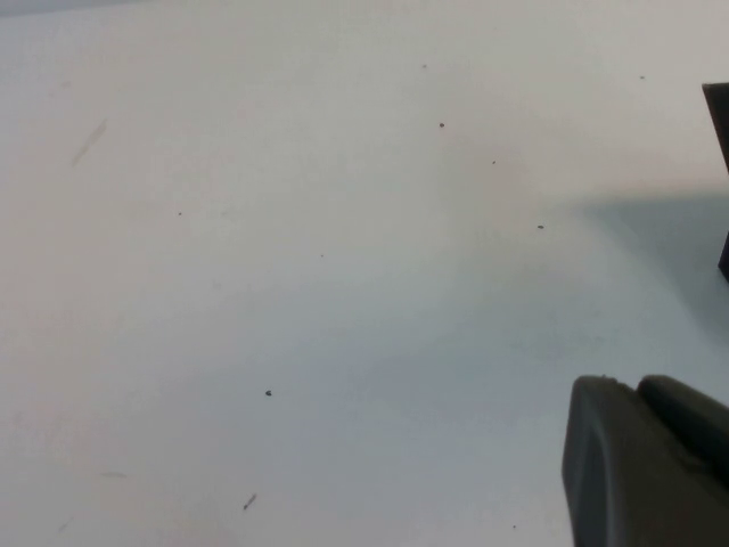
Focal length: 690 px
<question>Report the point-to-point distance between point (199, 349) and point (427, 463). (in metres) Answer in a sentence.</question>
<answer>The distance from point (199, 349) to point (427, 463) is 0.118 m.</answer>
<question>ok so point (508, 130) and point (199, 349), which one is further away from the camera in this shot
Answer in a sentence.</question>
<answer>Of point (508, 130) and point (199, 349), the one with the larger depth is point (508, 130).</answer>
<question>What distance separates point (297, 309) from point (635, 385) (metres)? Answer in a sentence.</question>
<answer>As the crow flies, point (297, 309) to point (635, 385) is 0.151 m.</answer>
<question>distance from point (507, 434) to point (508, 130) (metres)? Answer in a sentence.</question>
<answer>The actual distance between point (507, 434) and point (508, 130) is close to 0.200 m.</answer>
